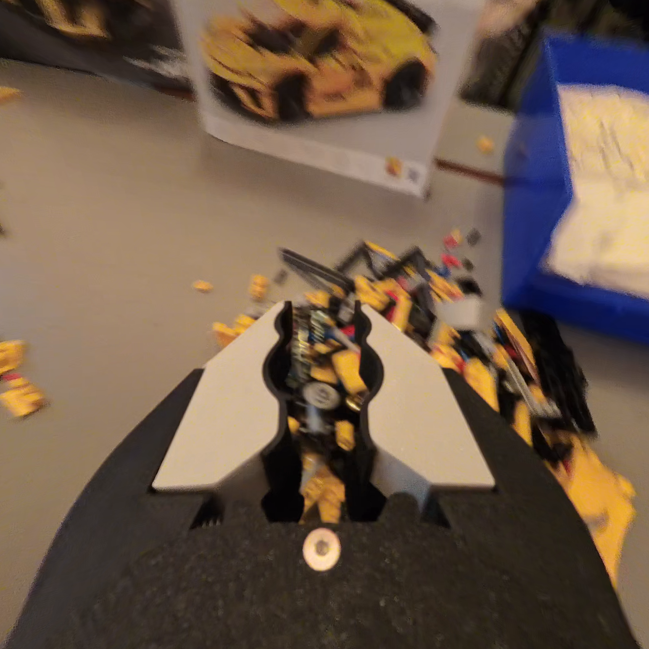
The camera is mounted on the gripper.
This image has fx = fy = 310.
Q: I want to know how far the blue plastic bin located at (536, 224) is from the camera.
(1) 47 cm
(2) 23 cm
A: 2
Q: For the point at (236, 120) and the point at (177, 408), how much farther from the camera is the first?
(1) 28 cm
(2) 49 cm
A: 1
Q: How far off is the point at (235, 118) from the blue plastic bin located at (536, 224)?
(1) 32 cm
(2) 63 cm
A: 1
Q: Camera-to-point at (235, 118) range?
(1) 64 cm
(2) 35 cm
(3) 114 cm
(4) 205 cm
A: 2
